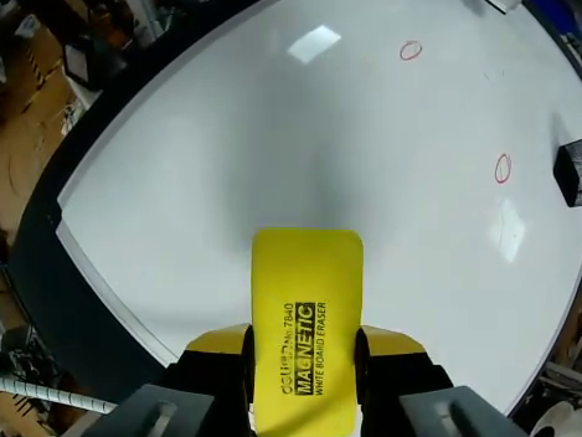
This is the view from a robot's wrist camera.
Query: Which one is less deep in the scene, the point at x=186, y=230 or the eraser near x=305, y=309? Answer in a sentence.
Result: Between the eraser near x=305, y=309 and the point at x=186, y=230, the nearer to the camera turns out to be the eraser near x=305, y=309.
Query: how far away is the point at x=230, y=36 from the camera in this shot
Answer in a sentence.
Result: The range from the camera to the point at x=230, y=36 is 20.4cm.
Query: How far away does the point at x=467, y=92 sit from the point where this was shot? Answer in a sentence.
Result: The point at x=467, y=92 has a depth from the camera of 21.3cm.
